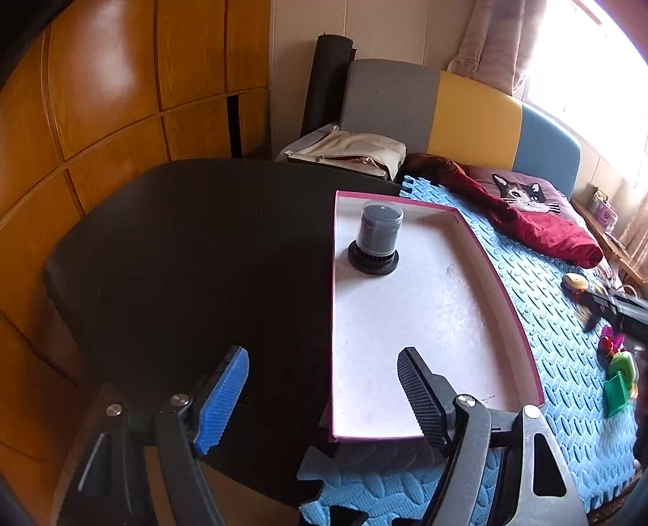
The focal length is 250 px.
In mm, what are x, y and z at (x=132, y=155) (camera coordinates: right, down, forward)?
(-600, -403, 539)

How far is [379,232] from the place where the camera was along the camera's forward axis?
23.3 centimetres

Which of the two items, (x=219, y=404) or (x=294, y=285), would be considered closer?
(x=219, y=404)

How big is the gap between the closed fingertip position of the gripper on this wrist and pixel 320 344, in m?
0.097

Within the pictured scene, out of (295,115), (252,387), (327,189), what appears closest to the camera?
(252,387)

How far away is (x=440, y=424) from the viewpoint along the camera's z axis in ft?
0.211

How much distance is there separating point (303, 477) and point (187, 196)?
1.668ft

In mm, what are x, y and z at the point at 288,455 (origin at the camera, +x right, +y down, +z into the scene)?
(-25, 130, 153)

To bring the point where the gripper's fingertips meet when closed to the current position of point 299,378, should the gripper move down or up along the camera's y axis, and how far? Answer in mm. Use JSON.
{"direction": "down", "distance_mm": 47}

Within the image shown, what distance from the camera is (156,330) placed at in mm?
227

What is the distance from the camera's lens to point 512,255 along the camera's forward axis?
1.040ft

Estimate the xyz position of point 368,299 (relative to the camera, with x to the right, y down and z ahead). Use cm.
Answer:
(4.5, 1.6, 23.9)

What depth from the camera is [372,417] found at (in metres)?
0.163

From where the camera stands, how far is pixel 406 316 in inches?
8.90

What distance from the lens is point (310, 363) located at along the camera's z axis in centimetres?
21.1

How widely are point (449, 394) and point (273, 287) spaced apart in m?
0.224

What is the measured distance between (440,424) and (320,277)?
0.753ft

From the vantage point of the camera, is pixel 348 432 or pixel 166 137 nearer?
pixel 348 432

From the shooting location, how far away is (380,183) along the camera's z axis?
0.471 meters

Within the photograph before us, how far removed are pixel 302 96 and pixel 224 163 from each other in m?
0.896

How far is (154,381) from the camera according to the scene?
0.187 m

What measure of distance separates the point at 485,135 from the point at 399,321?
0.978 meters

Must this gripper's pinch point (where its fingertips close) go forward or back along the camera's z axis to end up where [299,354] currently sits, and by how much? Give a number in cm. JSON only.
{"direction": "forward", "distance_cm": 8.7}

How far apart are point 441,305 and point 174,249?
1.184 ft

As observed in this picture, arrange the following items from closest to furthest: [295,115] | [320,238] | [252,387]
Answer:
[252,387], [320,238], [295,115]

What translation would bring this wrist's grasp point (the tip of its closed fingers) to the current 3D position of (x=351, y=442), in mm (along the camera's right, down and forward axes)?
(22, 81, 22)
